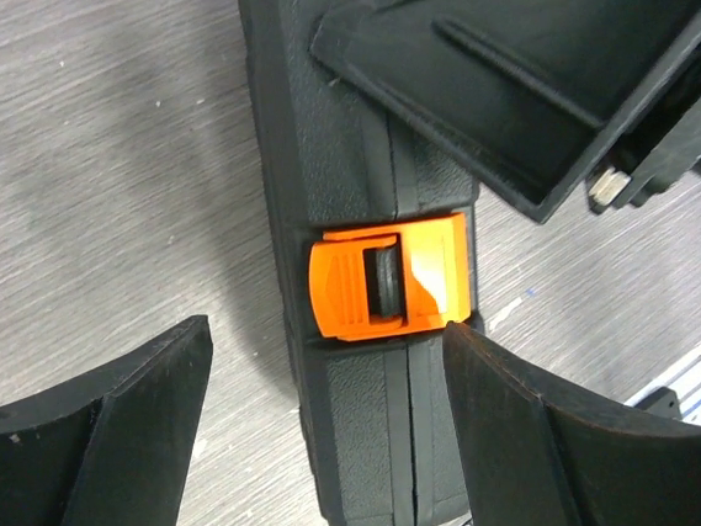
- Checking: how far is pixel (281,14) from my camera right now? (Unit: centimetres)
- ~13.4 centimetres
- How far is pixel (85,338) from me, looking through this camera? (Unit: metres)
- ~0.255 metres
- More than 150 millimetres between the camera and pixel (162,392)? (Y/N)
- N
